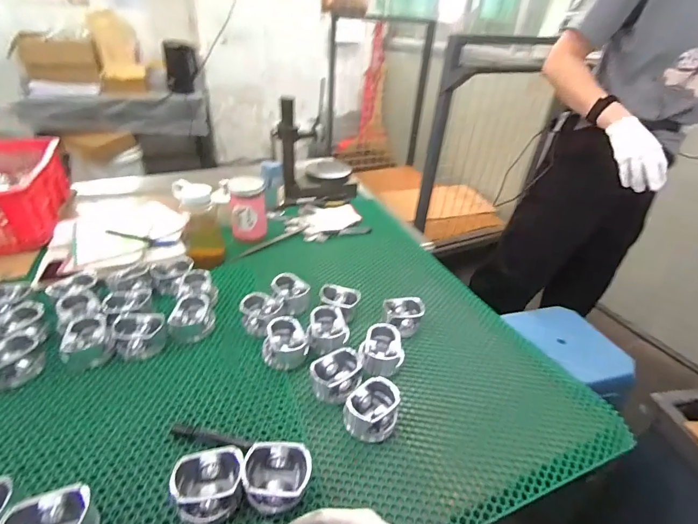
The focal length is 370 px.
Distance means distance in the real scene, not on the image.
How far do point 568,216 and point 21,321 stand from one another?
1317 mm

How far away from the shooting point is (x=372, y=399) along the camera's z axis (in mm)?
549

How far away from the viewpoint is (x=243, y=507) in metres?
0.433

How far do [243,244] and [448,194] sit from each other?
1064mm

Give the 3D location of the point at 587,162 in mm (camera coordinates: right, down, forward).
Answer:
(660, -276, 1022)

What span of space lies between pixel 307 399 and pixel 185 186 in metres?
0.500

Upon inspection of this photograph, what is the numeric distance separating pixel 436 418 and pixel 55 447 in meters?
0.522

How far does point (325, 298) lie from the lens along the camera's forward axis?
694 mm

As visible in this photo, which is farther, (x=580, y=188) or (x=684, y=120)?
(x=580, y=188)

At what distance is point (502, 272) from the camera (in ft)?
4.069

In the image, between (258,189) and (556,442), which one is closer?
(556,442)

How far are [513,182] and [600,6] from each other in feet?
3.023

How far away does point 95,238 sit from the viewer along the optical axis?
79.6cm

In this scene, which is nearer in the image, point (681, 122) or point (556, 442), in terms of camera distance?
point (556, 442)

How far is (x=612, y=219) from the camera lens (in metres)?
1.089

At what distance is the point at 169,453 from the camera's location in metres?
0.480

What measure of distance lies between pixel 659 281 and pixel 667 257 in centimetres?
12.0

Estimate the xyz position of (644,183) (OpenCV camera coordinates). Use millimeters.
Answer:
(639, -169, 799)

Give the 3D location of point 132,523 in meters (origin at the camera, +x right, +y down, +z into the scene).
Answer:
(-0.243, 0.292, 0.413)

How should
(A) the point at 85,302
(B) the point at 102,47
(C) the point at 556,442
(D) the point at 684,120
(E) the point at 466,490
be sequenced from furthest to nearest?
1. (B) the point at 102,47
2. (D) the point at 684,120
3. (A) the point at 85,302
4. (C) the point at 556,442
5. (E) the point at 466,490

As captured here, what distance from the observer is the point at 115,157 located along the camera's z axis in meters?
2.071

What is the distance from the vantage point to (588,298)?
4.072 feet

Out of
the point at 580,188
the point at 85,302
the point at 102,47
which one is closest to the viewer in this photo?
the point at 85,302
